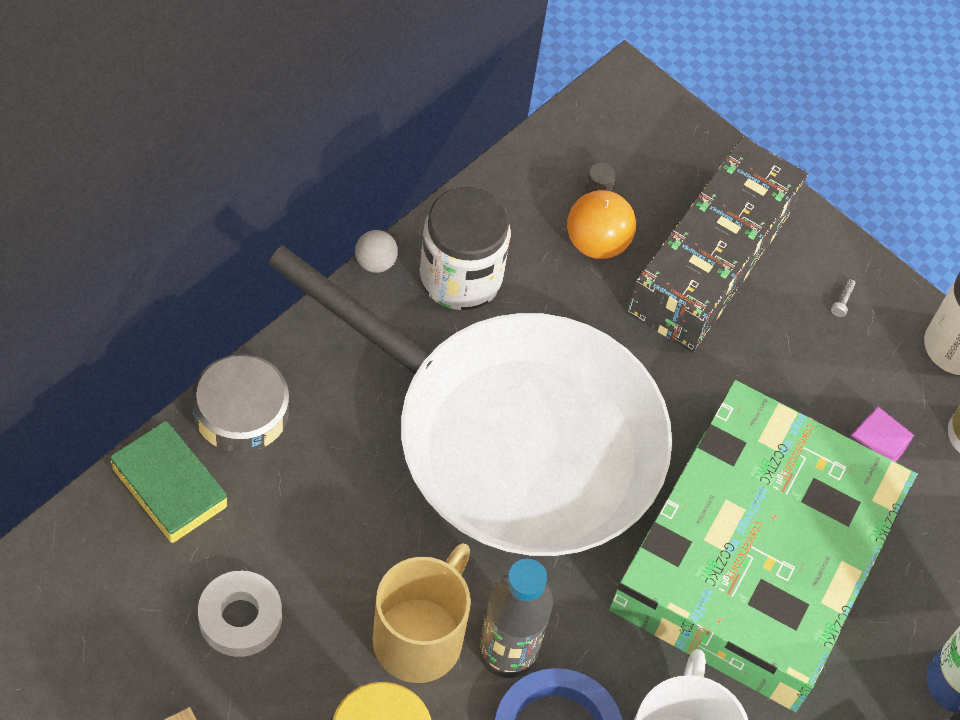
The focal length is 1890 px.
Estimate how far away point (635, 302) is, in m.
1.756
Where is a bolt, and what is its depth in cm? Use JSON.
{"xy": [842, 302], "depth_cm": 179.3}
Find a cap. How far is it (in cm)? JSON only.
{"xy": [600, 178], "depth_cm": 182.3}
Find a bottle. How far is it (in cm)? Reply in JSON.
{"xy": [516, 620], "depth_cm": 149.0}
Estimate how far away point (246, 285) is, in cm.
192.8
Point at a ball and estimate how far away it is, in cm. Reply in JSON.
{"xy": [376, 251], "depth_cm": 174.8}
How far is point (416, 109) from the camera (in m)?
1.953
